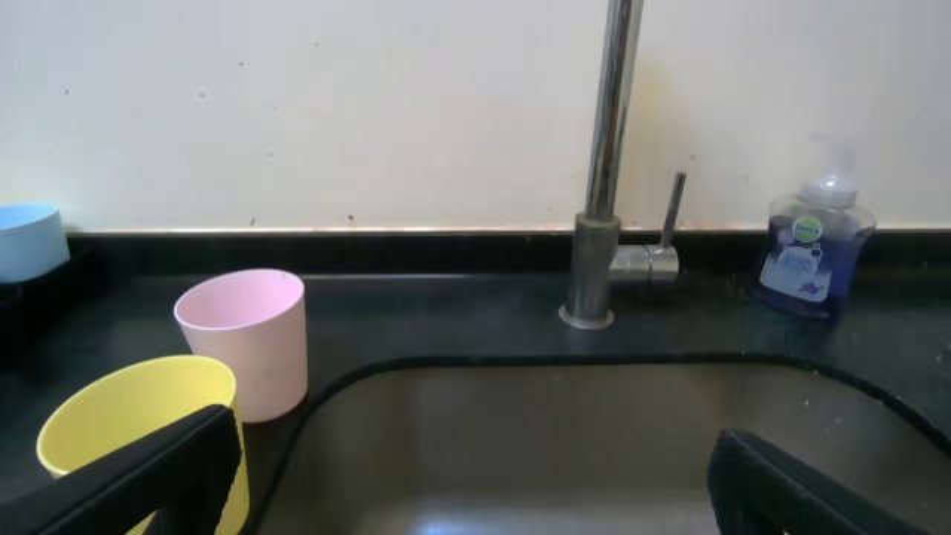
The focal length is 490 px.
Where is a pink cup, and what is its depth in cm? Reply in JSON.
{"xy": [239, 312], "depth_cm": 32.8}
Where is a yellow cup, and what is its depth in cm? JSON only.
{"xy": [156, 391], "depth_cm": 25.0}
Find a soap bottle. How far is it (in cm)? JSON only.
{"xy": [820, 225], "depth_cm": 41.9}
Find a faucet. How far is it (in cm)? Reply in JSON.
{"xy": [605, 262], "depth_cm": 40.2}
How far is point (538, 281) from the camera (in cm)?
50.1
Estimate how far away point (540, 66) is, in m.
0.44
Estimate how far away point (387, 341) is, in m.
0.41
